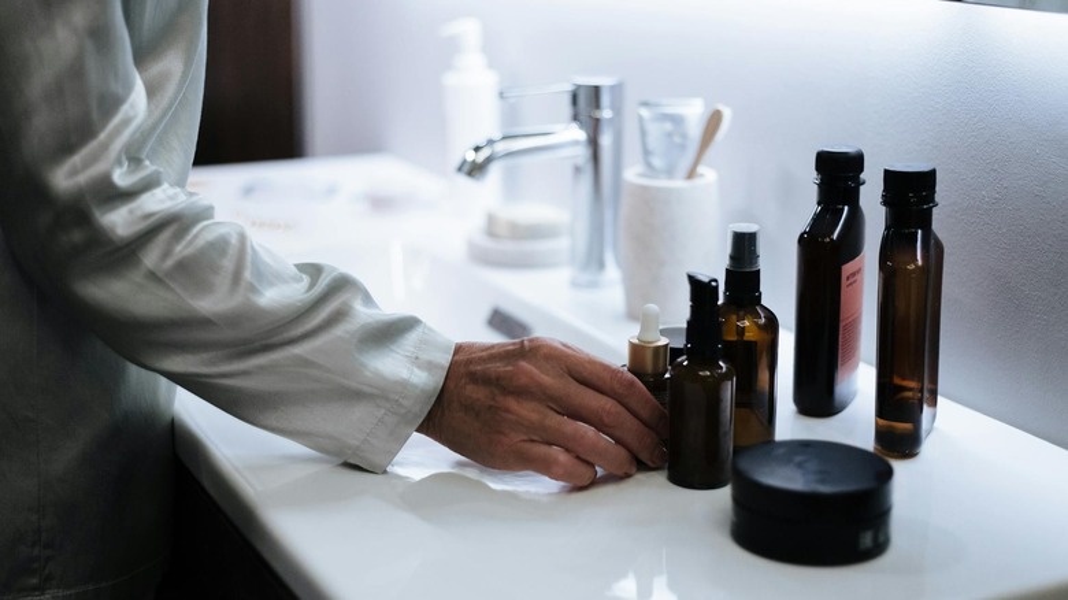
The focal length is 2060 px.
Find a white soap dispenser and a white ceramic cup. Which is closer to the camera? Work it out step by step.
White soap dispenser: pixel (468, 92), depth ~ 188.6 cm
White ceramic cup: pixel (667, 239), depth ~ 149.9 cm
Compare the depths: 149.9 < 188.6
Closer to the camera: white ceramic cup
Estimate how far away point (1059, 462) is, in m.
1.246
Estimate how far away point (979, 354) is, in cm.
133.4
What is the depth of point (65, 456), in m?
1.282
